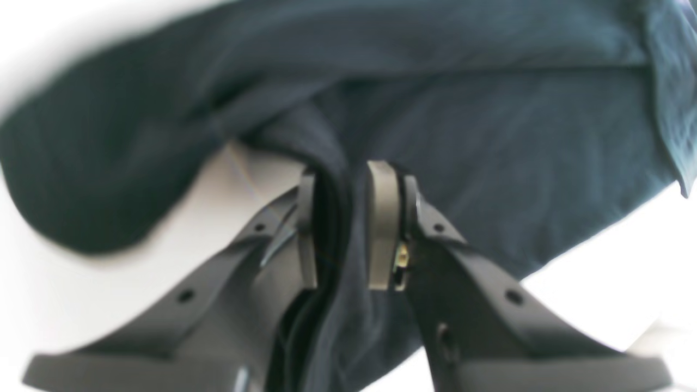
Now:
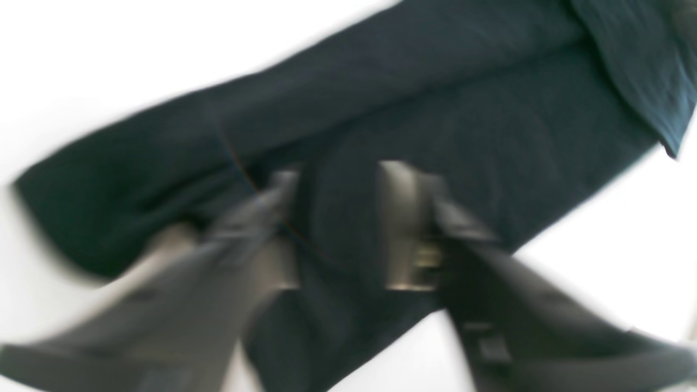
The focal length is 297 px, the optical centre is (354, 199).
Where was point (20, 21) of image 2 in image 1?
out of view
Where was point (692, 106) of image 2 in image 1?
out of view
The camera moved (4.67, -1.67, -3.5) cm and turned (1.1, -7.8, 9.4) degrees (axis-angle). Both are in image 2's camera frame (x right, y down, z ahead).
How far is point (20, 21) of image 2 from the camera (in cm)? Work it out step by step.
Match in image 1: out of view, so can't triangulate
Depth ≈ 16.5 cm
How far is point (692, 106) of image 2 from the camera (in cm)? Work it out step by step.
Match in image 1: out of view, so can't triangulate
Depth ≈ 20.2 cm
